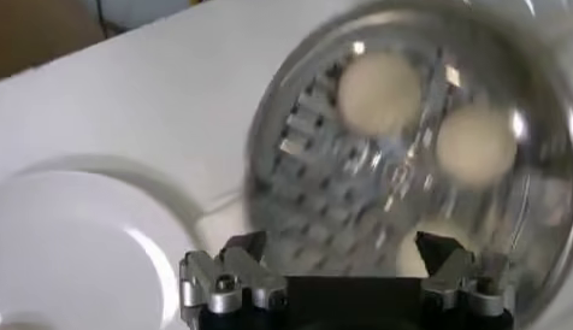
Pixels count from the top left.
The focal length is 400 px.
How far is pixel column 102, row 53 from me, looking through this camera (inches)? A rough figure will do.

Close to 19 inches.

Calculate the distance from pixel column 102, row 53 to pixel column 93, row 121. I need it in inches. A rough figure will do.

approx 3 inches

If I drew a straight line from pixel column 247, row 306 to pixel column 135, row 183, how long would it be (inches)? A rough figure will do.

Close to 15 inches.

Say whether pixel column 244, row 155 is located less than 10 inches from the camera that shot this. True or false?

false

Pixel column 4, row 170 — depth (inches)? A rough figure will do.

Pixel column 4, row 170 sits about 19 inches away.

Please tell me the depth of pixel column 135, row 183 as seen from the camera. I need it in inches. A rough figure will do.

It's roughly 19 inches from the lens.

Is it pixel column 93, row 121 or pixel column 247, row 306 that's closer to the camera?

Closer: pixel column 247, row 306

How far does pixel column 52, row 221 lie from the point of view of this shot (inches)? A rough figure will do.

Depth: 19 inches.

